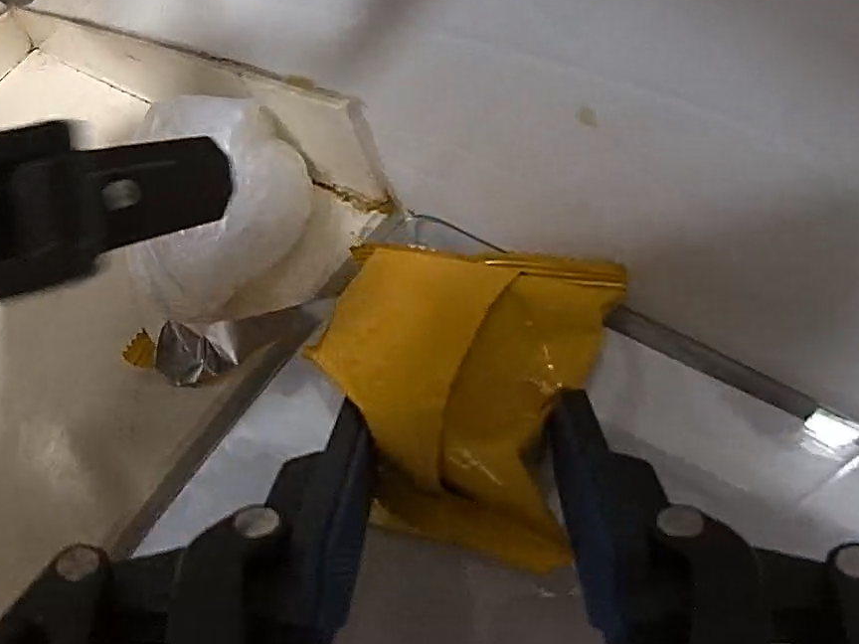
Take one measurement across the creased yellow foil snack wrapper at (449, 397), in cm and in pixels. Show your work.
Actual size: about 5.7 cm
Endpoints: (421, 535), (479, 256)
Size in pixels = sqrt((479 - 421)^2 + (535 - 256)^2) = 285 px
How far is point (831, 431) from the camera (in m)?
0.108
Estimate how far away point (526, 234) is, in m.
0.133
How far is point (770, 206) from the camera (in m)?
0.083
